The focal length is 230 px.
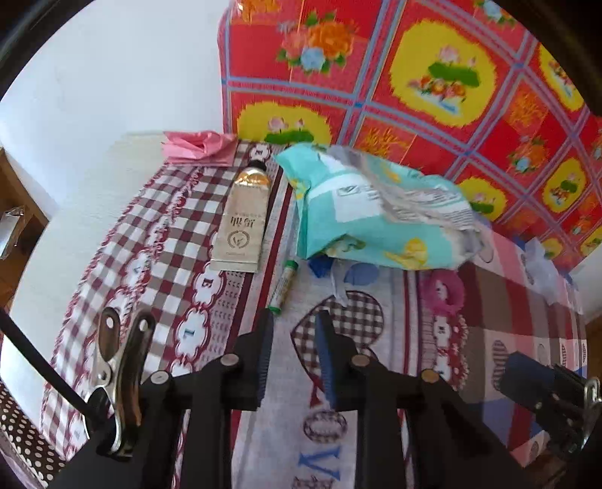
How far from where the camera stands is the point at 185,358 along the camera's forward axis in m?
0.128

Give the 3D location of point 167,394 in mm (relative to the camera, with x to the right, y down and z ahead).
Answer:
(-42, 47, 60)

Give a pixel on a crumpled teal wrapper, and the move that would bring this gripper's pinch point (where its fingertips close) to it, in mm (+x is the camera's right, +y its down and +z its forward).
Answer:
(376, 211), offset (54, -64, 6)

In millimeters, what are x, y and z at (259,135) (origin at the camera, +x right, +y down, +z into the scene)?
(-37, -141, 240)

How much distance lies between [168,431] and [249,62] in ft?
0.863

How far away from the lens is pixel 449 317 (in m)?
0.167

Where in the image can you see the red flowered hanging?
[414, 75]

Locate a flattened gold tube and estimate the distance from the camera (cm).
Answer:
(243, 222), 18.2 cm

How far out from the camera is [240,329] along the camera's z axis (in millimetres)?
144

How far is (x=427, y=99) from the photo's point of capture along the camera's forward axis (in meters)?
0.157

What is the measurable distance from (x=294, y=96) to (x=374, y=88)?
80 mm

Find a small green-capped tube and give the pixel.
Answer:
(284, 286)

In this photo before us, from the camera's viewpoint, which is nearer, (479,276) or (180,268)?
(180,268)

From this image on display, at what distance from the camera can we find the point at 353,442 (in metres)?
0.113

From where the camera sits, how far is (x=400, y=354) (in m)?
0.148

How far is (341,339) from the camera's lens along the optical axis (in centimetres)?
9.5

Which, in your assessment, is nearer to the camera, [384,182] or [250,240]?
[250,240]

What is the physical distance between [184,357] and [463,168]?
13.39 inches

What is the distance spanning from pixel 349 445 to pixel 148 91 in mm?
411

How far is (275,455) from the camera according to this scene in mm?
105

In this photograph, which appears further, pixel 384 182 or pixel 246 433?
pixel 384 182
